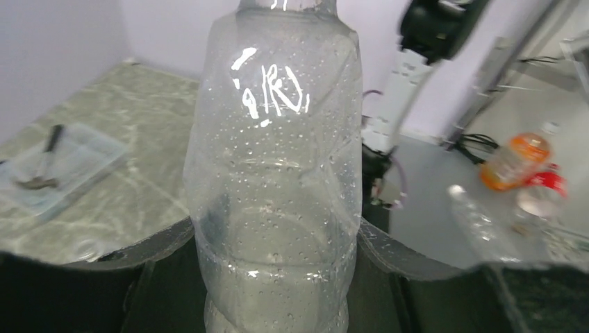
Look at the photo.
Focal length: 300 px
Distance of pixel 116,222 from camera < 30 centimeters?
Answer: No
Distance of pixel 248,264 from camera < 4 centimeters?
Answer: No
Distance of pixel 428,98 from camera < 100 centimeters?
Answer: Yes
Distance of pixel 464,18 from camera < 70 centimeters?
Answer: Yes
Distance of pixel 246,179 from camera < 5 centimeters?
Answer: No
